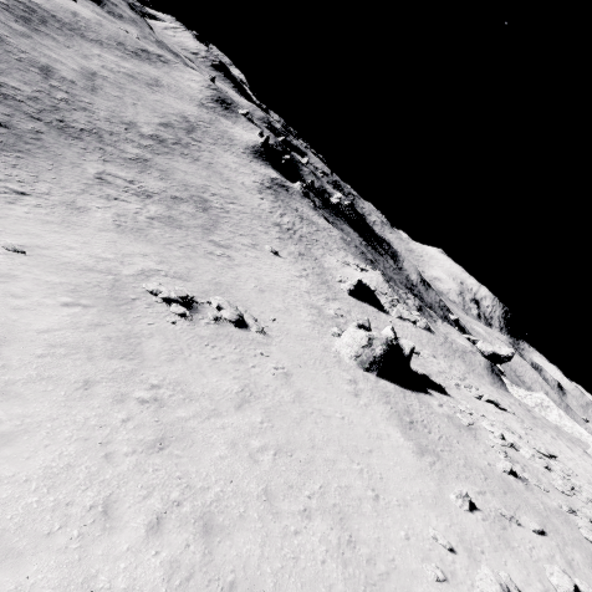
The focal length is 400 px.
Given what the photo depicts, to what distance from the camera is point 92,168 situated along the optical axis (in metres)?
33.6

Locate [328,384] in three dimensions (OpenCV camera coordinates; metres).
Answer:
(1.52, 4.28, 19.97)

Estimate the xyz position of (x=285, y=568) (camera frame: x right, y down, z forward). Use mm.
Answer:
(-280, 5999, 9213)

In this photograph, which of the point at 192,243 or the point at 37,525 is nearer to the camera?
the point at 37,525

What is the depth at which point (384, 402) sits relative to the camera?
2127 centimetres

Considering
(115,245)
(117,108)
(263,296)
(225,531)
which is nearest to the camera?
(225,531)

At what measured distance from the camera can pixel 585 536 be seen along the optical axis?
16854 mm

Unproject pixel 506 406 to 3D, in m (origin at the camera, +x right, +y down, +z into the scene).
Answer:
(16.20, 8.43, 33.43)

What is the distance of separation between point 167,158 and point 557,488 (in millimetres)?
50978

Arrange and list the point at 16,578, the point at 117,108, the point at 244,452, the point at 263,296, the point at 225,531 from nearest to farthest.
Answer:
the point at 16,578, the point at 225,531, the point at 244,452, the point at 263,296, the point at 117,108

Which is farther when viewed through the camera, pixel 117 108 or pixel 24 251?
pixel 117 108

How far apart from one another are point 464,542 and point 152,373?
11129mm

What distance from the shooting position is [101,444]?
32.2 ft

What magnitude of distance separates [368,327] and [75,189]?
2350 cm

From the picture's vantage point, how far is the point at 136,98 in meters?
64.9

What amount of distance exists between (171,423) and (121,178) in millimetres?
31963

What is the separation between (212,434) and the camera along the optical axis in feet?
40.0

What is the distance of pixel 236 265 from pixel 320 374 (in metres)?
15.9

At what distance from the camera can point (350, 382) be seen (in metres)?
21.6

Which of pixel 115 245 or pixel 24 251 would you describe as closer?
pixel 24 251

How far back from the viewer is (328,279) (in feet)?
161

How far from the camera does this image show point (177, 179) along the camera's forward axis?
48120 mm

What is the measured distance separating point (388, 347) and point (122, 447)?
18617 millimetres
